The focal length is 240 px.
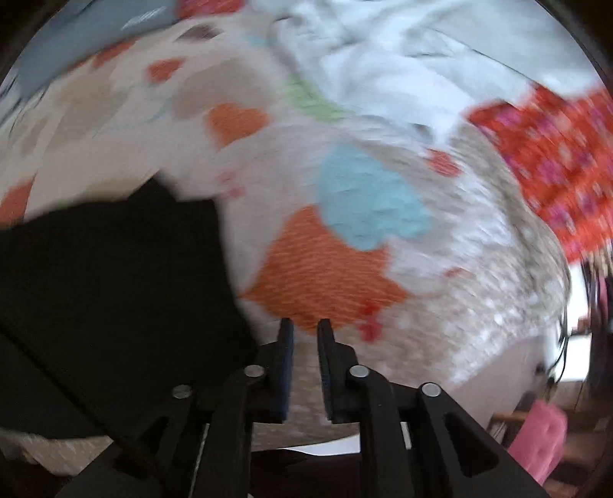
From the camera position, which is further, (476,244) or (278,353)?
(476,244)

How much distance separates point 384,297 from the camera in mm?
151

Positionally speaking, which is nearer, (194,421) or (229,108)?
(194,421)

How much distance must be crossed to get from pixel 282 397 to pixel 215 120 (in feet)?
0.679

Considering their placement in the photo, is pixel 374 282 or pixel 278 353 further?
pixel 374 282

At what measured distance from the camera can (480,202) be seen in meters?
0.182

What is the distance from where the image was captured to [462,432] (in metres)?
0.047

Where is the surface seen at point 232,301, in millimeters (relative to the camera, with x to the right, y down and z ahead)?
(-43, 23, 135)

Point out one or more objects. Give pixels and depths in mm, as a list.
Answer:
- pants (107,276): 119 mm
- quilt (326,268): 149 mm

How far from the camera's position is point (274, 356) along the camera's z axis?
0.087 meters

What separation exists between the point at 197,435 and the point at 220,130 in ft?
0.661

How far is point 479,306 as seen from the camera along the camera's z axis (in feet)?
0.517

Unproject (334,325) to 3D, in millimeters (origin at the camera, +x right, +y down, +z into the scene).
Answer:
(18, 38, 142)

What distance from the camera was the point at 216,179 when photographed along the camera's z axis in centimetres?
15.3

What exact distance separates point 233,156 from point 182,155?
4.2 cm

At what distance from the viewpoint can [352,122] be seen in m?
0.191

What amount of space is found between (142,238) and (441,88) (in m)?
0.297

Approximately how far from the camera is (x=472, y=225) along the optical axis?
0.173 meters
